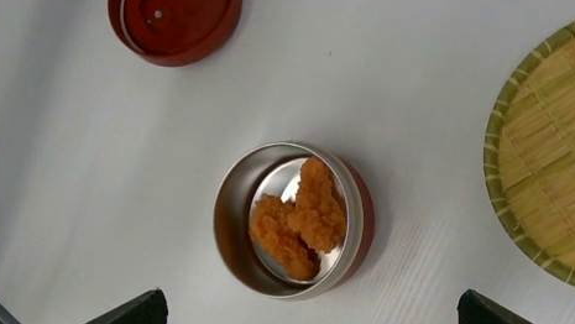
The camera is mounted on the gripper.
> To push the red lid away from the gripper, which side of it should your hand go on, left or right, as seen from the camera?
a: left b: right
b
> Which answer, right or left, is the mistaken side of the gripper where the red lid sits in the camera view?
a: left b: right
b
